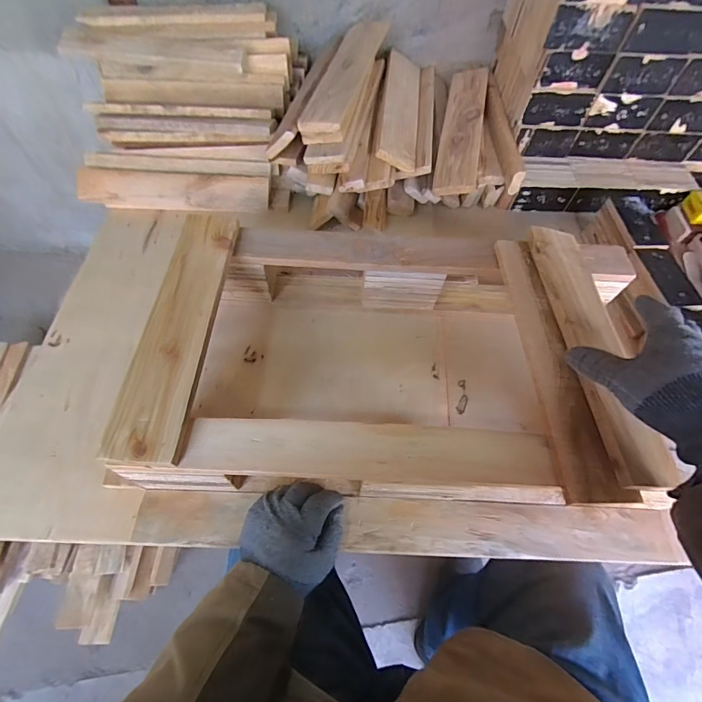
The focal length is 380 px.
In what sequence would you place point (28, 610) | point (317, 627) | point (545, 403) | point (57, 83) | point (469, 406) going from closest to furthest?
1. point (545, 403)
2. point (317, 627)
3. point (469, 406)
4. point (28, 610)
5. point (57, 83)

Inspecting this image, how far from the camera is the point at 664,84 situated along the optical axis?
0.65 m

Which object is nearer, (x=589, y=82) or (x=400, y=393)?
(x=400, y=393)

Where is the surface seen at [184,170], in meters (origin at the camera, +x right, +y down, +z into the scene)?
(-0.321, -0.347, 0.733)

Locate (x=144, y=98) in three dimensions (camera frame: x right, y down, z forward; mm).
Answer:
(-419, -512, 771)

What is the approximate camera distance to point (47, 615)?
2.964ft

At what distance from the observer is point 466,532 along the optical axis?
46.6 cm

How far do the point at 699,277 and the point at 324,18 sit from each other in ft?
2.99

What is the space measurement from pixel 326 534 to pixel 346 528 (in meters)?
0.04

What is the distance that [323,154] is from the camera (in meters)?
0.67

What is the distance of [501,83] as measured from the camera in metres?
0.80

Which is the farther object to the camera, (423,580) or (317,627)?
(423,580)

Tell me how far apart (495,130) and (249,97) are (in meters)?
0.50

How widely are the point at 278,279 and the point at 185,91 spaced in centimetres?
47.0

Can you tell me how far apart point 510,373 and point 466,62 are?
0.74 m

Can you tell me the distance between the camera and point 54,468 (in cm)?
49.6

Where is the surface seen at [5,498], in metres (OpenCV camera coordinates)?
(-0.427, 0.183, 0.470)

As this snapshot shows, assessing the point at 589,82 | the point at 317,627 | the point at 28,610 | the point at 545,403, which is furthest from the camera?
the point at 28,610

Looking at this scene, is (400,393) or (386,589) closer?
(400,393)

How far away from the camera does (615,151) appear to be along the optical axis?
0.75m

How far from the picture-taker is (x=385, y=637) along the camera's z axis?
90.3cm

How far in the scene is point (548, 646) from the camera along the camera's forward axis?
0.48m

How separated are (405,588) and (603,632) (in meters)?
0.55
